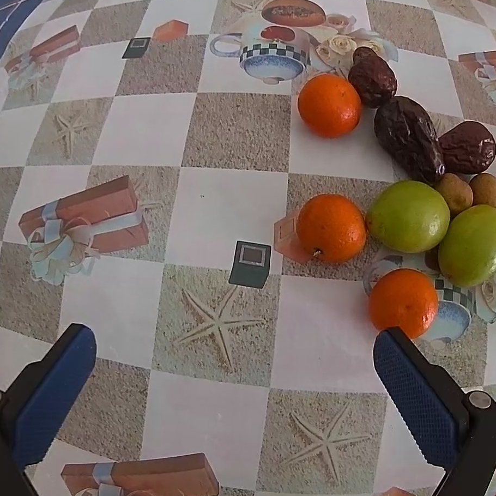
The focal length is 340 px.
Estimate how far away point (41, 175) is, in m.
0.219
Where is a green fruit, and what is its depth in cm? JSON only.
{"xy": [409, 217], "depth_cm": 14.6}
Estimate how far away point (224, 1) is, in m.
0.249
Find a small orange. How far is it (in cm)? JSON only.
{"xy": [330, 224], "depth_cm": 15.2}
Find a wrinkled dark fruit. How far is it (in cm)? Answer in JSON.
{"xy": [403, 126], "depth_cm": 16.3}
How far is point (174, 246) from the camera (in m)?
0.190
